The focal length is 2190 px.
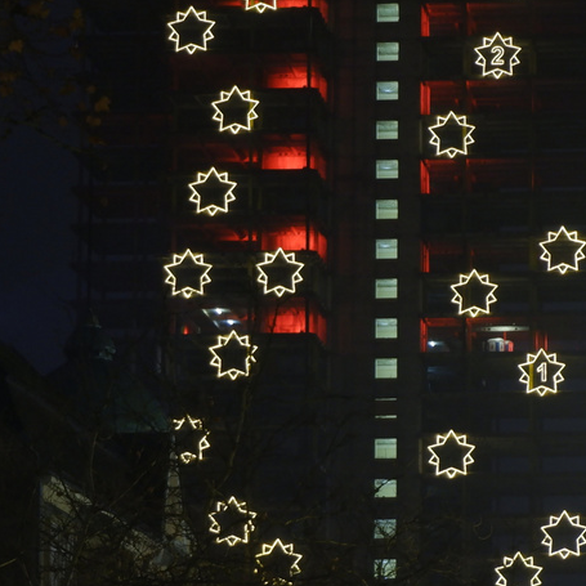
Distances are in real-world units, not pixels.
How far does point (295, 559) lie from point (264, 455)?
7.28 feet

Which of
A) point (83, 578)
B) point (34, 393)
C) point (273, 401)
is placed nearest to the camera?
point (83, 578)

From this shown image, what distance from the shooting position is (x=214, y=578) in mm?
30058

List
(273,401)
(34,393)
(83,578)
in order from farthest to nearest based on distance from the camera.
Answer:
(34,393) → (273,401) → (83,578)

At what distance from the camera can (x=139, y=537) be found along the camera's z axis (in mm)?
36728

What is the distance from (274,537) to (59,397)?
333 inches

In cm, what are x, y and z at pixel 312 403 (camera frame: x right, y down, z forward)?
(38, 220, 4354)

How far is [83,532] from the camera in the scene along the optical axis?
3255 cm

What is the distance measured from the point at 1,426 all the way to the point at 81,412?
2103 centimetres

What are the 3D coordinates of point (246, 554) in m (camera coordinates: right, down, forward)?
(-0.72, 4.06, 34.02)

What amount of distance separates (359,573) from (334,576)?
7.25m

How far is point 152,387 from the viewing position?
4205 centimetres

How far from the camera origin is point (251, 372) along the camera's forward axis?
39.2 metres

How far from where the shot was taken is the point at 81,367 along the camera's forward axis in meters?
37.9

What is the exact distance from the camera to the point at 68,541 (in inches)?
1389

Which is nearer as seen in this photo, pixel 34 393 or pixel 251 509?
pixel 251 509

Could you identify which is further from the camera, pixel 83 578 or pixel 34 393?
pixel 34 393

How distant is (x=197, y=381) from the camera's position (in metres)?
41.4

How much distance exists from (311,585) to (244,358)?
7.73m

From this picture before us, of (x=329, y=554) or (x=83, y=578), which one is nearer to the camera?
(x=83, y=578)

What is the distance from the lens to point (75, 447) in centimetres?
3960

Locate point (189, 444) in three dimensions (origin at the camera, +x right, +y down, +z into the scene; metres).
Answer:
(-1.79, 2.64, 38.26)

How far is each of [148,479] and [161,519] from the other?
49.0 inches
